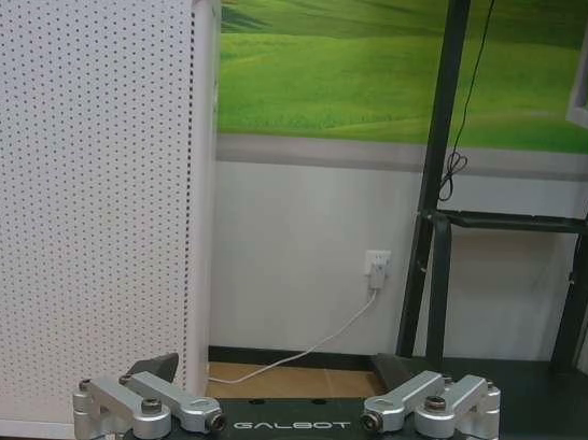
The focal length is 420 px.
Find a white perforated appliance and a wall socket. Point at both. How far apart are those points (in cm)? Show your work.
White perforated appliance: pixel (65, 112), depth ≈ 79.7 cm
Wall socket: pixel (376, 268), depth ≈ 138.0 cm
Offset in the image plane ≈ 81.2 cm
Depth offset = 138.0 - 79.7 = 58.3 cm
Straight-line distance = √(offset in the image plane² + depth offset²) = √(81.2² + 58.3²) = 100.0 cm
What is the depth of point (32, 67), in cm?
77.7
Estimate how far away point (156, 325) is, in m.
0.903
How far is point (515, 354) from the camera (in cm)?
147.4
